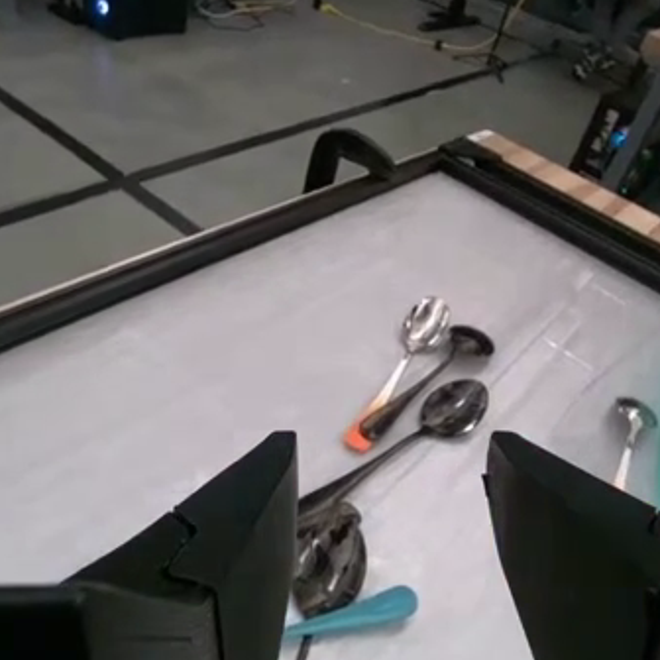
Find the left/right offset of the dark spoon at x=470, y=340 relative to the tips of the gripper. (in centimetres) Best guess: 9.8 cm to the right.
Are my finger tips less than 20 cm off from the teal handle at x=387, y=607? no
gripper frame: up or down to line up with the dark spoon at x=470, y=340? The gripper should go down.
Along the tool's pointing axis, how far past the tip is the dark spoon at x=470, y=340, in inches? I'd say 15.4 in.
